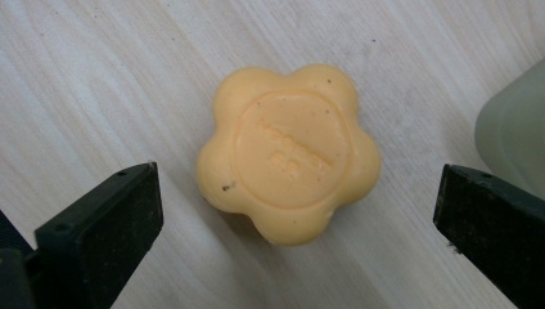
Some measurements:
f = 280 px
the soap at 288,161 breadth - 0.06 m.
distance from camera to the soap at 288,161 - 0.09 m.
